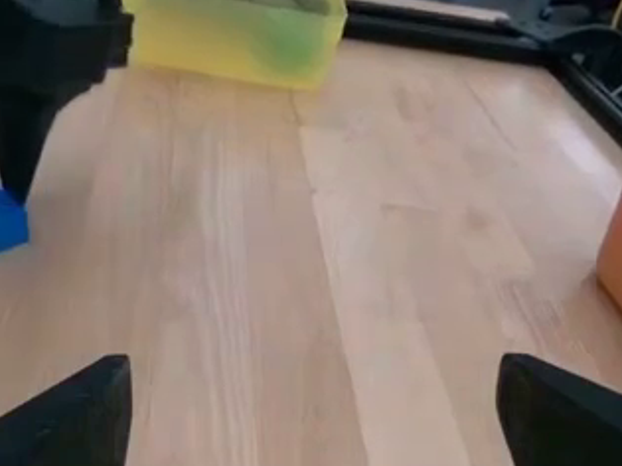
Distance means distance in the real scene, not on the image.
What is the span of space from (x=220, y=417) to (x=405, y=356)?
0.341 ft

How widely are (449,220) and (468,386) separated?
0.147 m

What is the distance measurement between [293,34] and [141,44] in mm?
124

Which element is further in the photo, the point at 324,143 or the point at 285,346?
the point at 324,143

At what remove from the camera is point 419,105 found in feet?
1.897

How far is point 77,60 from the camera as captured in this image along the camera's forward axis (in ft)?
0.876

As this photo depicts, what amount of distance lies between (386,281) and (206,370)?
12.7 centimetres

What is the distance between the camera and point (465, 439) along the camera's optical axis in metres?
0.289

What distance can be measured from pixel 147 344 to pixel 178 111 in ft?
0.774

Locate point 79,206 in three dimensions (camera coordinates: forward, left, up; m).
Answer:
(0.363, 0.135, 0.015)

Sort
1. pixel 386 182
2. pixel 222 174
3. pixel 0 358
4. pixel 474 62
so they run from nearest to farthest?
1. pixel 0 358
2. pixel 222 174
3. pixel 386 182
4. pixel 474 62

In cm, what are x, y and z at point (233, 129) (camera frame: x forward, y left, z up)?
(47.6, 5.8, 7.6)

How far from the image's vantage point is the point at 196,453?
0.252 metres

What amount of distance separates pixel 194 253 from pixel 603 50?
554mm

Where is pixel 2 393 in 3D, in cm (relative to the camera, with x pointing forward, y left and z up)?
(25.1, 12.8, -6.7)

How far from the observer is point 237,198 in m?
0.404

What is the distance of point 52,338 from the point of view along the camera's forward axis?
281 millimetres

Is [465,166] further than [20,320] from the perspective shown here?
Yes

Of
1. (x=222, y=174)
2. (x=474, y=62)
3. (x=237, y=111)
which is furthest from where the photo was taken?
(x=474, y=62)

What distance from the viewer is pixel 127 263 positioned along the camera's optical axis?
1.093ft

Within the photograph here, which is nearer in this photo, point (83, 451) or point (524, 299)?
point (83, 451)

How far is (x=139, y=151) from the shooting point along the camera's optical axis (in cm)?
42.3

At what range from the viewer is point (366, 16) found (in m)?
0.685
